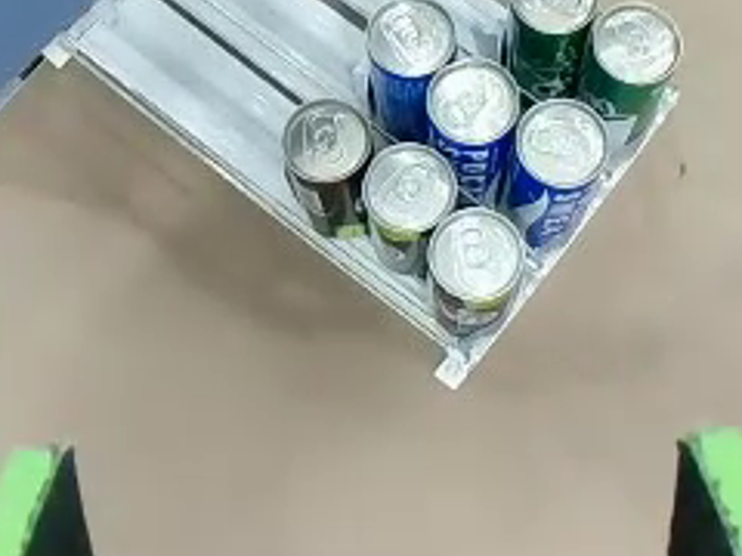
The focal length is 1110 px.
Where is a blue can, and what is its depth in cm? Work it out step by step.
Pixel: (558, 143)
Opposite edges: (515, 171), (598, 181)
Size in the image = √((598 - 515)² + (181 - 171)²) = 84 px
Actual size ≈ 4.5 cm
Distance from the camera = focal length · actual size / size in the image = 1110 · 4.5 / 84 = 59.5 cm
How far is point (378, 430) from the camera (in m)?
0.682
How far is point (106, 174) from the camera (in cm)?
74.9
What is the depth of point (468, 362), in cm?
68.4
